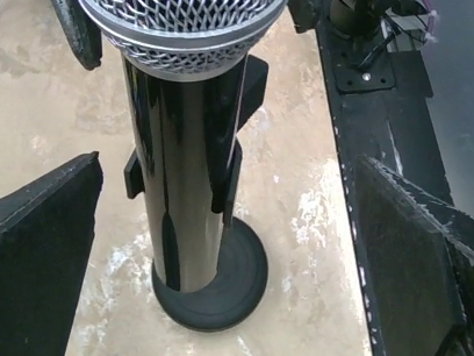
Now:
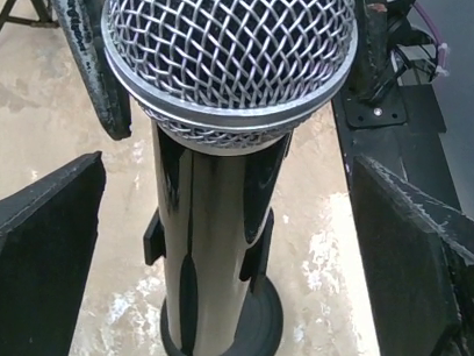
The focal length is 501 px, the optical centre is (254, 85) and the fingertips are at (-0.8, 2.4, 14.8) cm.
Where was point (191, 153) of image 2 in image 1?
[155, 81]
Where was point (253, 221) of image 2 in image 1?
[221, 152]
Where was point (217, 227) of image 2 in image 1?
[187, 157]
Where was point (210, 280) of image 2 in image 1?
[186, 212]
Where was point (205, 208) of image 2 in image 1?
[174, 139]
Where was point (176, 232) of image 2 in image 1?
[151, 166]
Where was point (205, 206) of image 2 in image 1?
[173, 136]
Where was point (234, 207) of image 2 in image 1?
[198, 135]
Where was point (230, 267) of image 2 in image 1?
[203, 198]
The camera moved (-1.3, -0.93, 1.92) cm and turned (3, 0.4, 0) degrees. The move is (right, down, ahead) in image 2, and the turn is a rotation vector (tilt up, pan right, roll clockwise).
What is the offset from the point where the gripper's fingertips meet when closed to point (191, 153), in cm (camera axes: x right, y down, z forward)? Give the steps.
In image 1: (155, 81)
Lens distortion: small
Without the rotation = (155, 81) rotated by (-3, -0.4, 0) degrees = (151, 107)
Shift in y = 107 − 153 = -46 px
Pixels from centre = 107 − 85 = 22 px
Depth = (focal length × move down − pixels from centre × move ahead) / shift = (501 × (-0.93) − 22 × 1.92) / (-46) = (-465.93 − 42.24) / (-46) = -508.17 / (-46) = 11.0 cm
Right of the camera = (x − centre x) × depth / focal length = (191 − 254) × 11.0 / 501 = -1.4 cm
Down from the camera = (y − centre y) × depth / focal length = (153 − 85) × 11.0 / 501 = 1.5 cm
From the fingertips = (right, down, depth) − fingertips = (-1.4, 1.5, 11.0) − (-0.8, 2.4, 14.8) = (-0.6, -0.9, -3.8) cm
If I closed now, would that point be between the fingertips? no
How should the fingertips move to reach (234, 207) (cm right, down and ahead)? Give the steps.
In image 1: (198, 135)
Lens distortion: small
Without the rotation = (198, 135) rotated by (-3, -0.4, 0) degrees = (194, 162)
Shift in y = 162 − 207 = -45 px
Pixels from centre = 162 − 85 = 77 px
Depth = (focal length × move down − pixels from centre × move ahead) / shift = (501 × (-0.93) − 77 × 1.92) / (-45) = (-465.93 − 147.84) / (-45) = -613.77 / (-45) = 13.6 cm
Right of the camera = (x − centre x) × depth / focal length = (234 − 254) × 13.6 / 501 = -0.5 cm
Down from the camera = (y − centre y) × depth / focal length = (207 − 85) × 13.6 / 501 = 3.3 cm
From the fingertips = (right, down, depth) − fingertips = (-0.5, 3.3, 13.6) − (-0.8, 2.4, 14.8) = (0.3, 0.9, -1.2) cm
If I closed now, would that point be between the fingertips? yes
